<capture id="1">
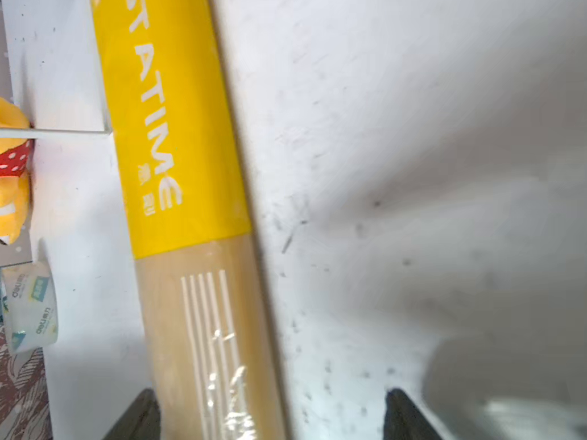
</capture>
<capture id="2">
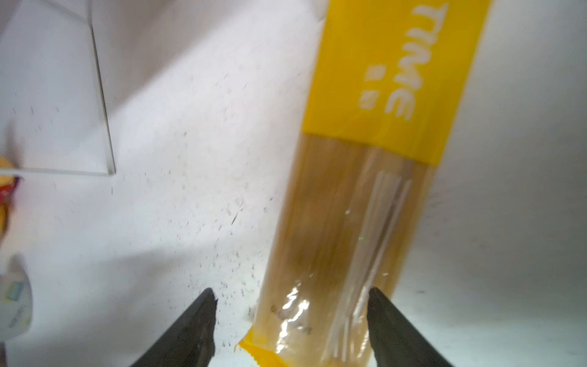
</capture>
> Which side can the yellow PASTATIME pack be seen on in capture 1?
left
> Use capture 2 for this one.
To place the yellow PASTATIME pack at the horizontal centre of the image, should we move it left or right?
left
